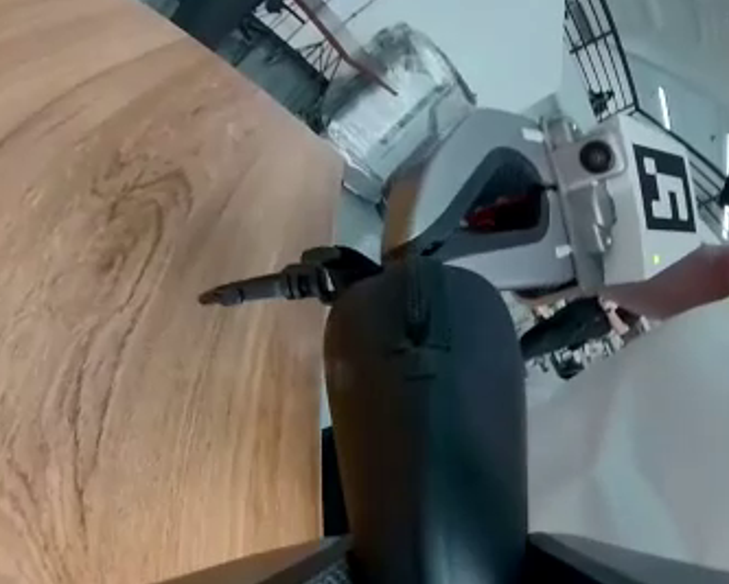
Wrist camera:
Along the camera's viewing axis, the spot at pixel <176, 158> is 290 mm out.
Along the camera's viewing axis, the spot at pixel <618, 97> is 3356 mm out.
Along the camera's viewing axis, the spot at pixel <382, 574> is 62 mm out.
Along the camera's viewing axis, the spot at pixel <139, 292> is 203 mm out.
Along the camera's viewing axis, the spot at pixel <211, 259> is 260 mm out.
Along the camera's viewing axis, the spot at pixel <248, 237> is 301 mm out.
